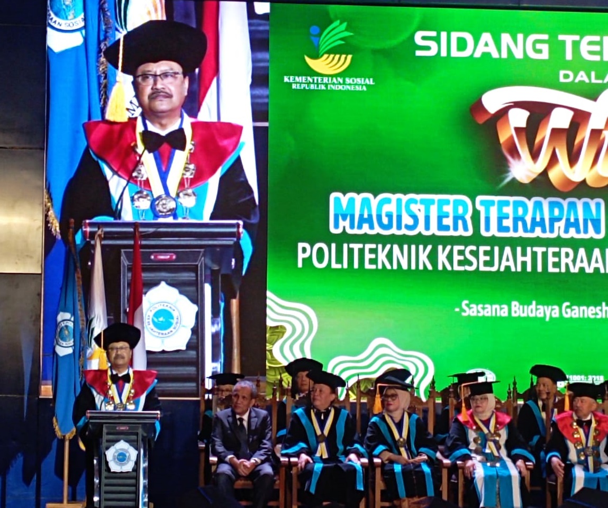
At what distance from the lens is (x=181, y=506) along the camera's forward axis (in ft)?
37.6

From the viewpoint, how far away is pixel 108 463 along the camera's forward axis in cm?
1139

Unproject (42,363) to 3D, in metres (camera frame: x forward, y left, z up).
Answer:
(13.46, 1.77, -0.74)

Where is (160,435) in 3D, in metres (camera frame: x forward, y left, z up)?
(13.48, 0.97, -1.23)

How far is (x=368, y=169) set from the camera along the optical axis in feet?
45.6

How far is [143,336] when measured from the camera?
13.4 meters

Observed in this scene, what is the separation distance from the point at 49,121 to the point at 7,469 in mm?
2395

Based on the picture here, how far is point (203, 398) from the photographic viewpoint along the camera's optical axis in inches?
521

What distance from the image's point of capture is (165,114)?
45.4 ft

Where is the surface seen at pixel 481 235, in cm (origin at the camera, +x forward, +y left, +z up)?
(1394, -124, 13)

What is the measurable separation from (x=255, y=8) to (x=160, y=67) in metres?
0.80

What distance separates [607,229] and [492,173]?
90 centimetres

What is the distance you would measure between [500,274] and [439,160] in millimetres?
909

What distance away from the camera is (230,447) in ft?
41.9

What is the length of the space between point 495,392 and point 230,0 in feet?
10.8

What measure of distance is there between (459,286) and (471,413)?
112 centimetres

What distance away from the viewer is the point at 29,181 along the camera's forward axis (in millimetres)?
13723

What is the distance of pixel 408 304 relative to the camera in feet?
45.1
